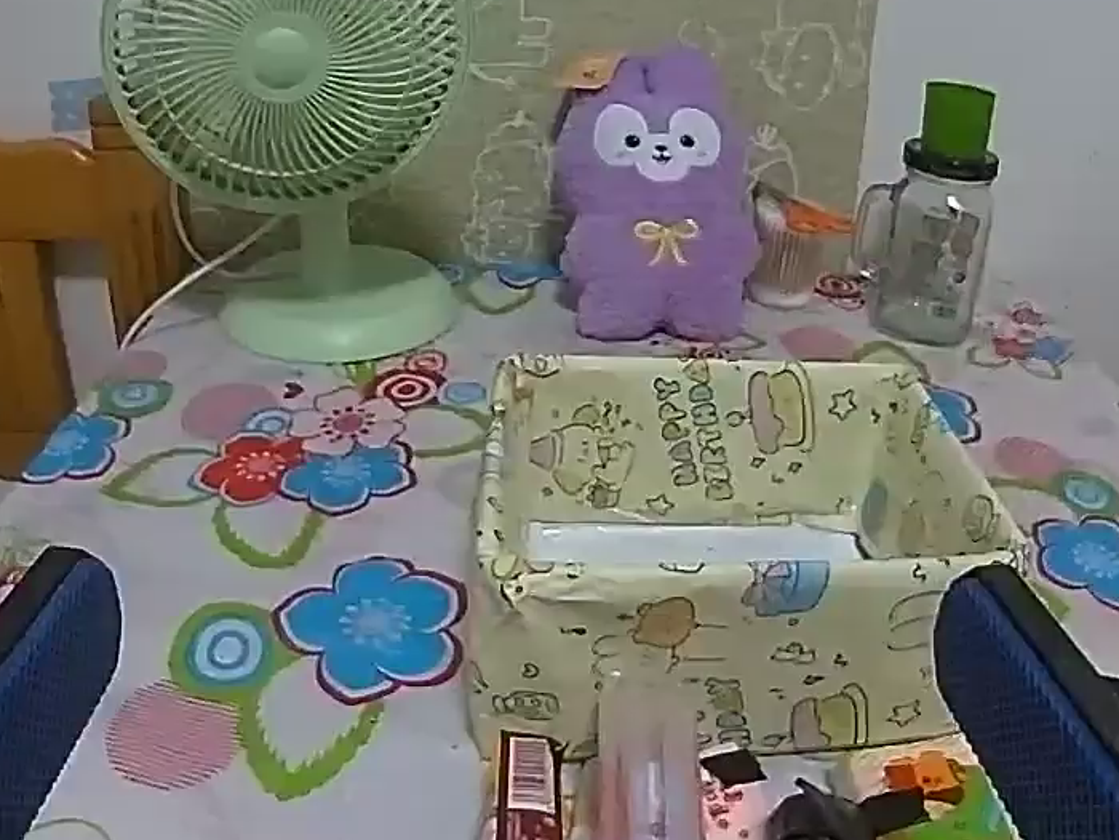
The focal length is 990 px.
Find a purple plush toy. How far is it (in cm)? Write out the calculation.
Location: (649, 157)
Opposite edges: (567, 201), (748, 189)
Size in the image = sqrt((748 - 567)^2 + (201 - 189)^2) = 181 px
Real size ≈ 13.1 cm
Depth = focal length * real size / size in the image = 990 * 13.1 / 181 = 71.7 cm
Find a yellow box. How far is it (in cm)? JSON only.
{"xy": [800, 648], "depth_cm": 31.1}
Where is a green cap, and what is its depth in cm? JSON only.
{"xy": [951, 106], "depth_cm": 63.3}
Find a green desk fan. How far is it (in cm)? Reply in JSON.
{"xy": [285, 12], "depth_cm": 51.9}
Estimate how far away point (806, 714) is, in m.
0.326
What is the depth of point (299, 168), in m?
0.566
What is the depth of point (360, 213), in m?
0.803
